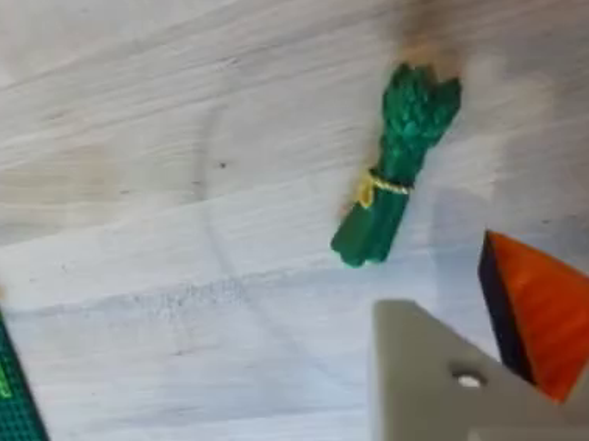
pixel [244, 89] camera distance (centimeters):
29.7
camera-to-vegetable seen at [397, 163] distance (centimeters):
25.5
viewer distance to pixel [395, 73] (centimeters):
25.6
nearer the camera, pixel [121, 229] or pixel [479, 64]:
pixel [479, 64]
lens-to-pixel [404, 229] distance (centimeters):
28.4
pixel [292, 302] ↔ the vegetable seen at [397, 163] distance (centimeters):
10.7
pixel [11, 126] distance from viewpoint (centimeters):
36.1
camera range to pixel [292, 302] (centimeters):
31.9
